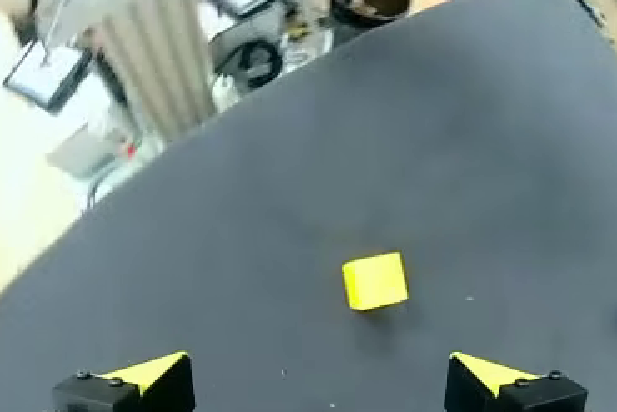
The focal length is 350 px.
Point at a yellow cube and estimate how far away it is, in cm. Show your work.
Location: (376, 284)
Edges: (369, 258), (380, 305)
Size in pixels = sqrt((380 - 369)^2 + (305 - 258)^2) = 48 px
True size: about 2.9 cm
Distance = focal length * true size / size in pixels = 350 * 2.9 / 48 = 21.1 cm
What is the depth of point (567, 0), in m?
0.355
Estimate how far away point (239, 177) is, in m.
0.234
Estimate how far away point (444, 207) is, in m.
0.257
